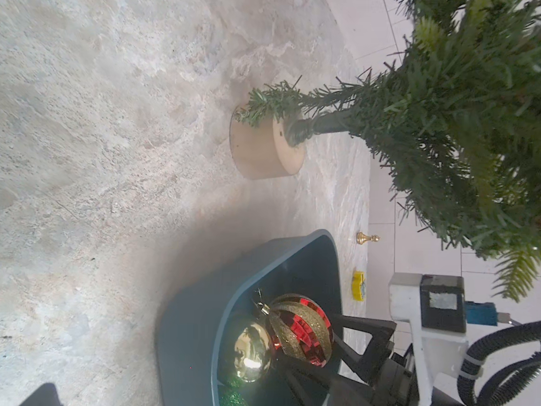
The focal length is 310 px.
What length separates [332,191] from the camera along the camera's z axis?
57.4 cm

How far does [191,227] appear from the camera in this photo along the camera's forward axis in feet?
0.834

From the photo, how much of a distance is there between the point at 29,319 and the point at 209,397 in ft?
0.368

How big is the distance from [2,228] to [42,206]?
23mm

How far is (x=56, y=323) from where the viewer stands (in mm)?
149

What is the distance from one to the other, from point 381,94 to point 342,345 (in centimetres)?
22.4

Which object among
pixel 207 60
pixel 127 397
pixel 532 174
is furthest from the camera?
pixel 207 60

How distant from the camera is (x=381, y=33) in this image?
2.360ft

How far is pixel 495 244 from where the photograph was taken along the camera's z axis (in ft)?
0.731

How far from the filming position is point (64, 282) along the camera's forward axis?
0.155 metres

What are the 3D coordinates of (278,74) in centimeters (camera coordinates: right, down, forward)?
(0.4, -15.0, 40.8)

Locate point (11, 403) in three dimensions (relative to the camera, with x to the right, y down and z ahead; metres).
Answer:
(-0.130, 0.095, 0.127)

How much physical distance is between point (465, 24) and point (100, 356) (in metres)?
0.278

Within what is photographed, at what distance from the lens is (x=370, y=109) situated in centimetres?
27.1

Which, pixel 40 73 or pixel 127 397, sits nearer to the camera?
pixel 40 73

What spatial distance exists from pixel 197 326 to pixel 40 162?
0.133 metres

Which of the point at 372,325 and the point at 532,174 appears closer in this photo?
the point at 532,174

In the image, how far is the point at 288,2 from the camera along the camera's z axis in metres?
0.445

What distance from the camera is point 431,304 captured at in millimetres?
270

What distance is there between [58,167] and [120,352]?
119 millimetres

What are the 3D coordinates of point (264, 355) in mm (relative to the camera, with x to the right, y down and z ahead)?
(-8, 118, 257)

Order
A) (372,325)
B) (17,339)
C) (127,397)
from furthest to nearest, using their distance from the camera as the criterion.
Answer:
(372,325) > (127,397) > (17,339)

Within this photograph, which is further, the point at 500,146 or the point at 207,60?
the point at 207,60
